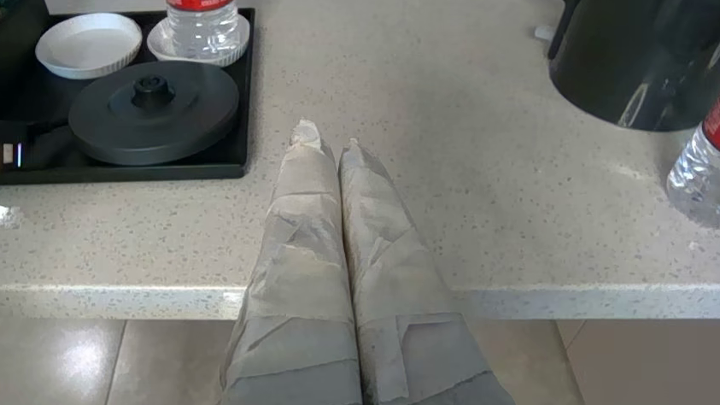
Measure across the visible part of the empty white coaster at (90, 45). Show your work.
Actual size ≈ 9.6 cm
Opposite edges: (35, 51), (142, 41)
Size in the image = √((142 − 35)² + (51 − 41)²) = 107 px
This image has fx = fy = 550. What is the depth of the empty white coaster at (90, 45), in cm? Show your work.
Depth = focal length × actual size / size in the image = 550 × 9.6 / 107 = 49.3 cm
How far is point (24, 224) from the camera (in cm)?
37.0
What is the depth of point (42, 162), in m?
0.406
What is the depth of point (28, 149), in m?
0.413
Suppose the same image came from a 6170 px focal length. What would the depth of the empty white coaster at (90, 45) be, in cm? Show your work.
Depth = focal length × actual size / size in the image = 6170 × 9.6 / 107 = 553.6 cm
